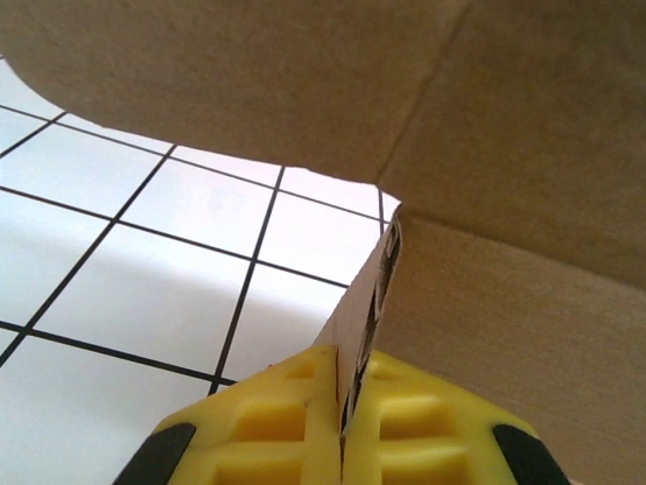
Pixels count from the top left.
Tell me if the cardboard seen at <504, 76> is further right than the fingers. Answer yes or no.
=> Yes.
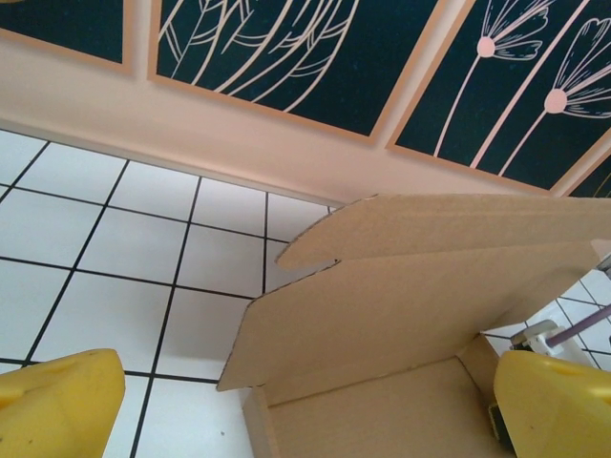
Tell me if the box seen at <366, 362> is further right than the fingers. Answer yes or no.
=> Yes.
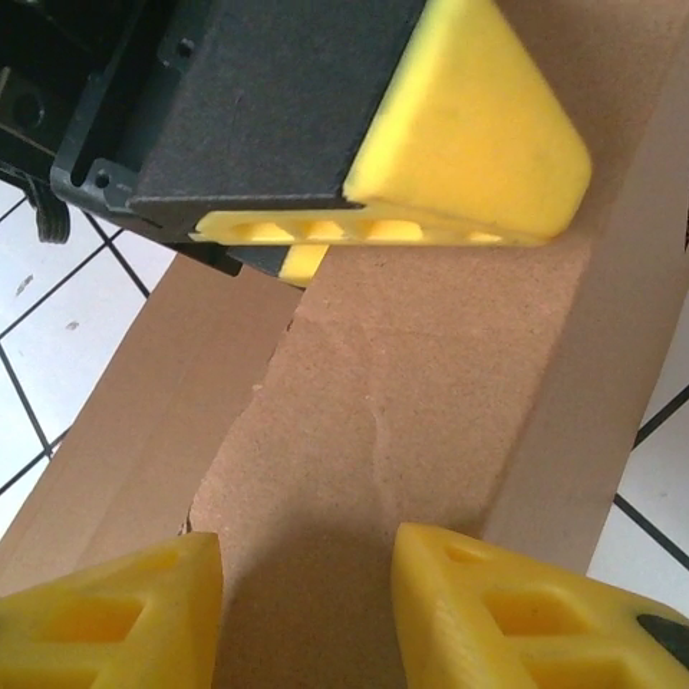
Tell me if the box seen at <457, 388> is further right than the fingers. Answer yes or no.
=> Yes.
